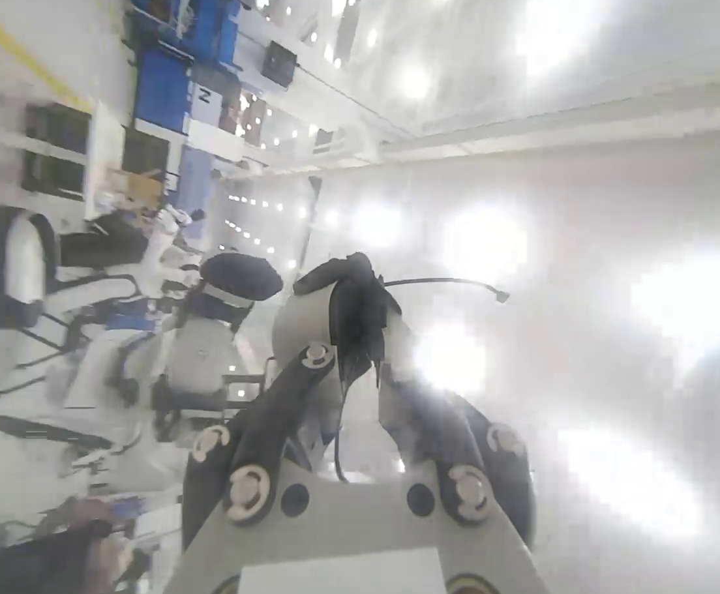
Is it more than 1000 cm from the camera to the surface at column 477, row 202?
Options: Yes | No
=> No
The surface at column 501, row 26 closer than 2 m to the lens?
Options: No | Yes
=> No
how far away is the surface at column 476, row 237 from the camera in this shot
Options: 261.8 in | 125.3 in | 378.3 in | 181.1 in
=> 181.1 in
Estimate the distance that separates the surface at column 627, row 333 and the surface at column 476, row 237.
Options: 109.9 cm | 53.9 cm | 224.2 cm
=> 224.2 cm
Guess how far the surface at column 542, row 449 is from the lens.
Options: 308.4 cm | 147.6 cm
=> 308.4 cm
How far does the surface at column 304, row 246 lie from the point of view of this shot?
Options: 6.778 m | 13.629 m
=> 6.778 m
